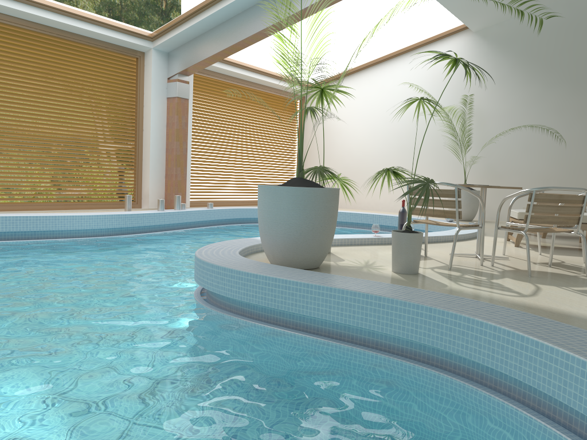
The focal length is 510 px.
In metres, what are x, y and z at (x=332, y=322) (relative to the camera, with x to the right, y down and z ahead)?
(0.24, 0.63, 3.12)

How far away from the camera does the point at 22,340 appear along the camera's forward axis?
2.83 meters

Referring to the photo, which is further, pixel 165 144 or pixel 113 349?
pixel 165 144

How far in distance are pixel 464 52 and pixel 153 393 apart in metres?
11.2

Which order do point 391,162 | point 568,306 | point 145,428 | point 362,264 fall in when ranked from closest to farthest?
point 145,428
point 568,306
point 362,264
point 391,162

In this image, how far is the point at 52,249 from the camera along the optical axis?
19.9 ft

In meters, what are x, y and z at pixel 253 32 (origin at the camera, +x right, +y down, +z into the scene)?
(-0.67, -3.17, 8.61)

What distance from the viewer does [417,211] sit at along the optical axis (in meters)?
4.65

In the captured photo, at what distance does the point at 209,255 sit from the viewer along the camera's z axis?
13.0 ft

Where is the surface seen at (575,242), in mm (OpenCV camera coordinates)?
(3905, 314, 7046)

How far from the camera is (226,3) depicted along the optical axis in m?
8.44

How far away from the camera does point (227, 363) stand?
8.56 ft

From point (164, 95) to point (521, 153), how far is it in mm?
7484

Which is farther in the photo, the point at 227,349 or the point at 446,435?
the point at 227,349

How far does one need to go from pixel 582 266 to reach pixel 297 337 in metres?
3.20

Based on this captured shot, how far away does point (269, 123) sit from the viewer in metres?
13.3

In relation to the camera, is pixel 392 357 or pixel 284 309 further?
pixel 284 309

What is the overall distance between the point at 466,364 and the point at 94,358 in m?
1.89

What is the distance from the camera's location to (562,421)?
2.11 m

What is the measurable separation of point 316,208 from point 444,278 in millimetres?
1118

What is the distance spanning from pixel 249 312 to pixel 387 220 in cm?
695

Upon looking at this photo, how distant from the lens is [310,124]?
1396 centimetres

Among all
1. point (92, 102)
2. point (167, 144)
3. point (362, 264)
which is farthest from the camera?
point (167, 144)
